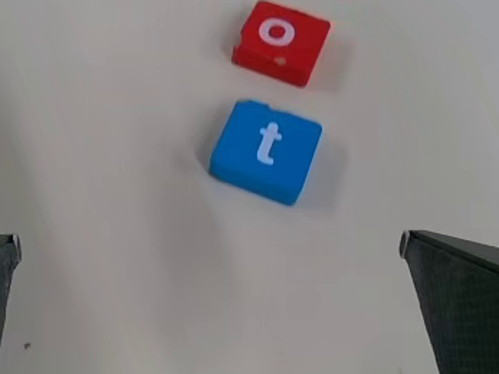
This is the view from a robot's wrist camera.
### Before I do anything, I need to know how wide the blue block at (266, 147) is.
0.031 metres

